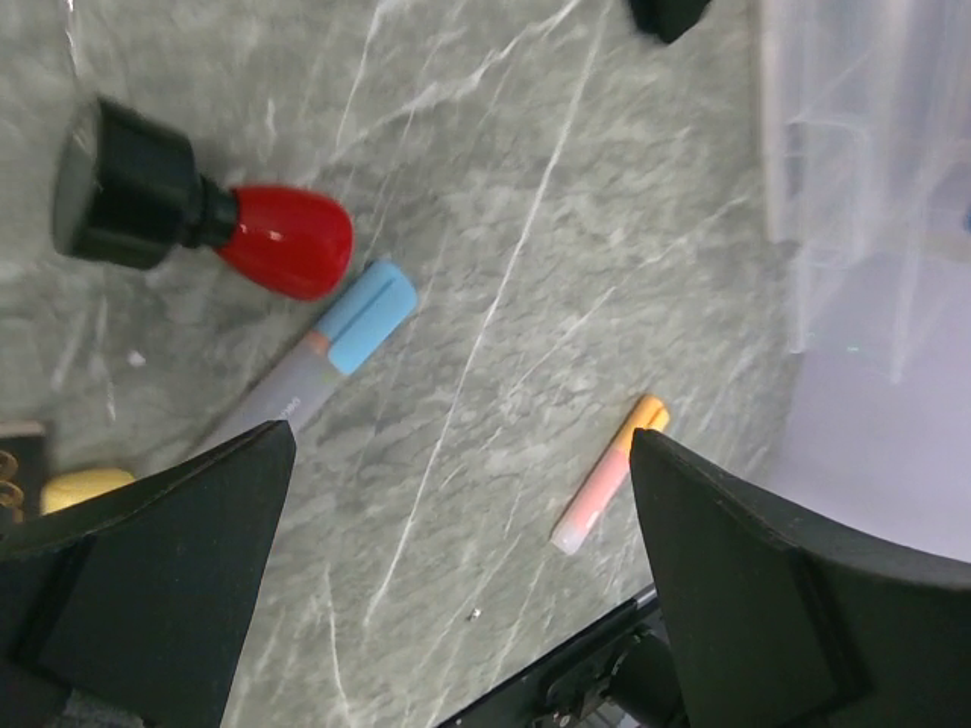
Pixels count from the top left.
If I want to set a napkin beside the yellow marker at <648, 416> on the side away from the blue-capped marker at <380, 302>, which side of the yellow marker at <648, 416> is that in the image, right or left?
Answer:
Right
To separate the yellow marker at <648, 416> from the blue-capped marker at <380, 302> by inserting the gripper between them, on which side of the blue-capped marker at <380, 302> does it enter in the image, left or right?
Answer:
Right
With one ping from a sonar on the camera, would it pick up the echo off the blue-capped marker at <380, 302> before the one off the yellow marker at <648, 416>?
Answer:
Yes
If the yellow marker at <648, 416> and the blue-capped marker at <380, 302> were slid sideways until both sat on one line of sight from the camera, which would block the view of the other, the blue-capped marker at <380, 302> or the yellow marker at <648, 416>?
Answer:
The blue-capped marker
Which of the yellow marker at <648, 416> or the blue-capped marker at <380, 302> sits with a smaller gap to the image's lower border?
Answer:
The yellow marker
